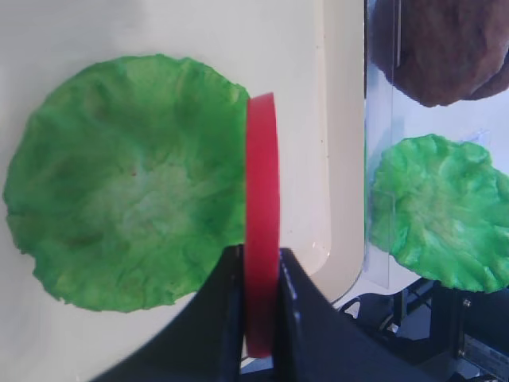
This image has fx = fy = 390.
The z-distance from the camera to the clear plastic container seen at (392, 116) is 30 centimetres.
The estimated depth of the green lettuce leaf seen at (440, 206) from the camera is 27 centimetres.
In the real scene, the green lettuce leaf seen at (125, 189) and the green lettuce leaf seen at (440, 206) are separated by 21 centimetres, point to point.
